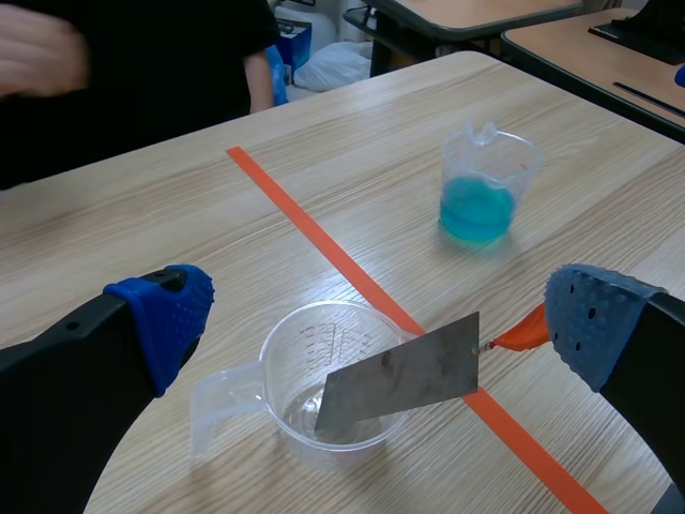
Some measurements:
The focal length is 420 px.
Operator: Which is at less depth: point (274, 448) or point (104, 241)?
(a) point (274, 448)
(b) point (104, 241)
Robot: (a) point (274, 448)
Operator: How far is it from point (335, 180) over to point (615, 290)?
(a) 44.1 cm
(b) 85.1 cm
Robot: (a) 44.1 cm
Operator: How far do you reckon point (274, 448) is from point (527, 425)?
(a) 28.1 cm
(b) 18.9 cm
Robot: (b) 18.9 cm
